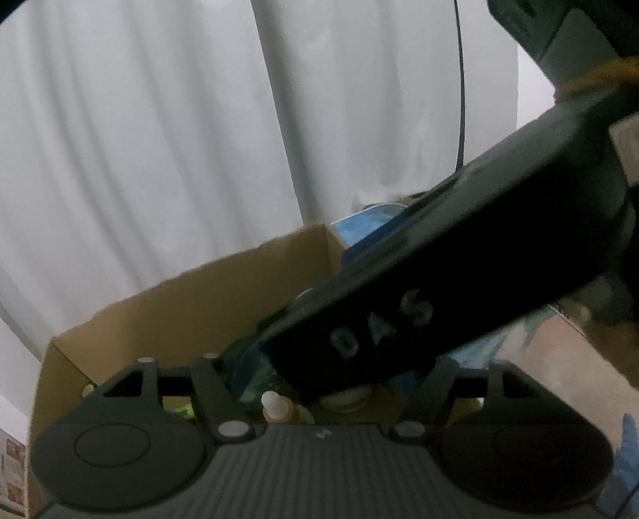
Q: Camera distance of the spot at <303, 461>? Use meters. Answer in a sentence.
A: The spot at <303, 461> sits 0.049 m from the camera.
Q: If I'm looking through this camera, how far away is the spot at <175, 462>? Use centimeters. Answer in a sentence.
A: From the lens, the spot at <175, 462> is about 4.4 cm away.
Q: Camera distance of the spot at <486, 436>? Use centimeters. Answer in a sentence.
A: Seen from the camera, the spot at <486, 436> lies at a depth of 4.9 cm.
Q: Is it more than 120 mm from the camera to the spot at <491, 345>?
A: Yes.
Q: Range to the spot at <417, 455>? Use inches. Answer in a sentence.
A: Along the camera's viewing axis, the spot at <417, 455> is 1.9 in out.
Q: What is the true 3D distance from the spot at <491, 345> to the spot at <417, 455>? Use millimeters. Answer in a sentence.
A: Measured point to point, the spot at <491, 345> and the spot at <417, 455> are 212 mm apart.
